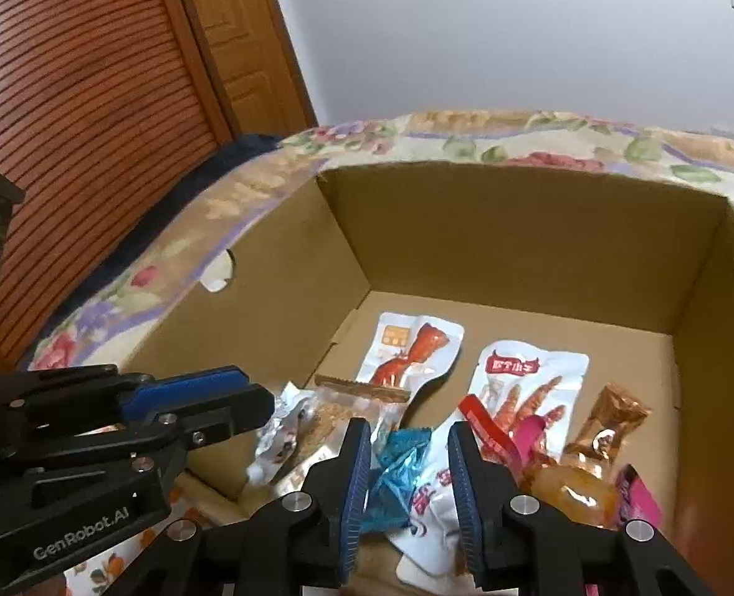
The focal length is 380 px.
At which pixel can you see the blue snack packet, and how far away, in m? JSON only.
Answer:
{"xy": [397, 474], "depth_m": 0.181}

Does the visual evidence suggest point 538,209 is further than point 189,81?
No

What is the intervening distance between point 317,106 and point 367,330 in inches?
70.87

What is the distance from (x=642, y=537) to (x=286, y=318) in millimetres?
259

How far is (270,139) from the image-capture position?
0.869 meters

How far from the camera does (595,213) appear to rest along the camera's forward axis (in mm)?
211

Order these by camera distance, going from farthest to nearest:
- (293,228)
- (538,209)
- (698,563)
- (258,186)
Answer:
1. (258,186)
2. (293,228)
3. (538,209)
4. (698,563)

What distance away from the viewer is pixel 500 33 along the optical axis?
3.823 ft

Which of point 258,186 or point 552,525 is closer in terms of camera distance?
point 552,525

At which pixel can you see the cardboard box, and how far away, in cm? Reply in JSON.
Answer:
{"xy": [518, 243], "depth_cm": 25.7}

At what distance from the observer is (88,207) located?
58.0 cm

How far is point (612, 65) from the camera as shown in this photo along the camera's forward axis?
3.348 ft

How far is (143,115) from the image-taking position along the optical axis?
2.086 feet

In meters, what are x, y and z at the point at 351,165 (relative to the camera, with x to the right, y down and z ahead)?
(-0.013, -0.103, 0.287)

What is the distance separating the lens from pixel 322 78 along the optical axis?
166.2 cm

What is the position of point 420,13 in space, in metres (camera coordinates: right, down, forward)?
(0.180, -1.174, 1.243)

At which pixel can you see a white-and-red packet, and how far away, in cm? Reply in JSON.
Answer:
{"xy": [434, 499], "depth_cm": 17.2}

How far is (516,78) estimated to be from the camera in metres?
1.268

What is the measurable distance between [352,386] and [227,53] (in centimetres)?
164.8

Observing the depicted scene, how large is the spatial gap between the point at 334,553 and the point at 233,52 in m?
1.777
